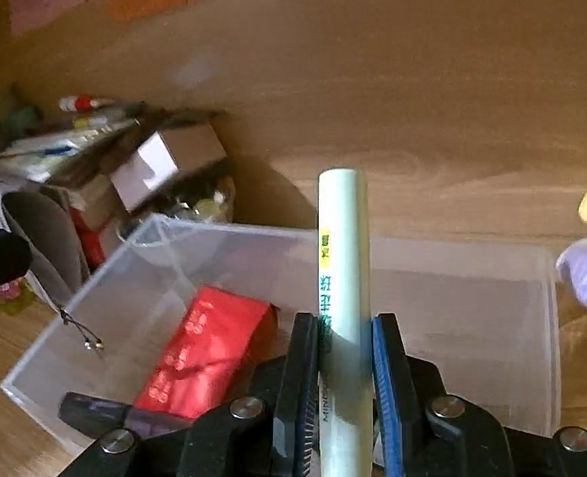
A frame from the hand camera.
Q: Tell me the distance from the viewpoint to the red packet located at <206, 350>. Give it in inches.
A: Around 10.0 in
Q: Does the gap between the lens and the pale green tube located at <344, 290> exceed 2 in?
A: Yes
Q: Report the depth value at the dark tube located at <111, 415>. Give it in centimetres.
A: Around 20.4 cm
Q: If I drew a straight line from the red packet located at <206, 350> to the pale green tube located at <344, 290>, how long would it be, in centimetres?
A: Around 16.0 cm
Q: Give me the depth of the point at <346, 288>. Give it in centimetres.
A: Around 12.1 cm
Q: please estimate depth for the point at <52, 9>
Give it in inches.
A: Around 13.5 in
